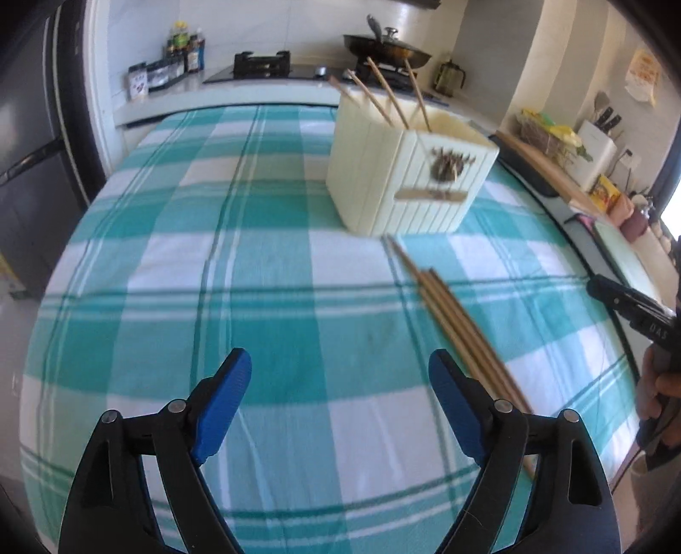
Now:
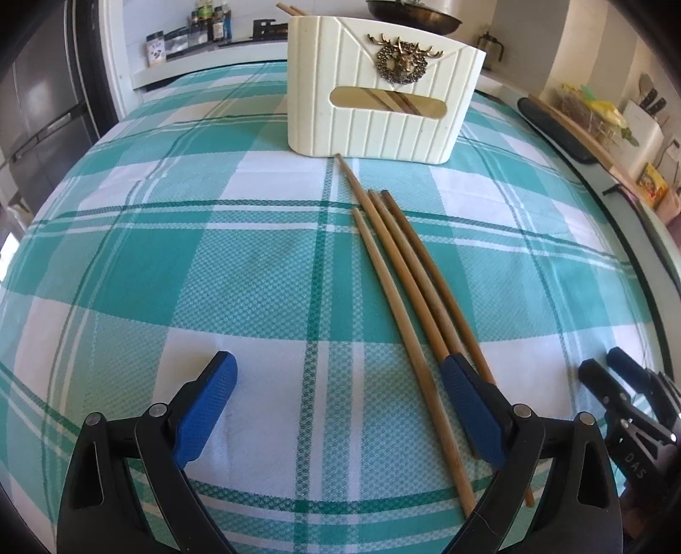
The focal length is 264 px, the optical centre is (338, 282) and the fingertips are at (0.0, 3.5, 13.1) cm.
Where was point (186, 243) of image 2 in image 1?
[306, 334]
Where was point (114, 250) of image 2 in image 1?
[222, 344]
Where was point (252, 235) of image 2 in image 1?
[360, 319]
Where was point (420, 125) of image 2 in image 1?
[448, 208]
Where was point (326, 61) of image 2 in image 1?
[398, 168]
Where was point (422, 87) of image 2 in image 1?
[456, 183]
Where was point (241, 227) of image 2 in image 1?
[347, 313]
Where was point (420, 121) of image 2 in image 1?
[448, 205]
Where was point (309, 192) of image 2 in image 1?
[384, 275]
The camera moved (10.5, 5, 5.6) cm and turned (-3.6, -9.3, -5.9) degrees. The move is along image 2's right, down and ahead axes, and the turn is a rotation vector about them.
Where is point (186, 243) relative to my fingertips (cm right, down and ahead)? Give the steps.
Same point in image 1: (306, 334)
Lens distortion: too large to triangulate
Estimated depth ≈ 15.1 cm
Right of the camera ≈ -10.0 cm
Down from the camera ≈ -2.5 cm
Offset = (right, down, depth) − fingertips = (-10.0, -2.5, 15.1) − (0.0, 3.5, 13.1) = (-10.0, -6.0, 2.0) cm
Between the fingers? no
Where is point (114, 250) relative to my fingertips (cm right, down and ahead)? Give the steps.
Same point in image 1: (222, 344)
Lens distortion: too large to triangulate
Estimated depth ≈ 14.2 cm
Right of the camera ≈ -16.6 cm
Down from the camera ≈ -2.3 cm
Offset = (right, down, depth) − fingertips = (-16.6, -2.3, 14.2) − (0.0, 3.5, 13.1) = (-16.6, -5.8, 1.1) cm
Between the fingers? no
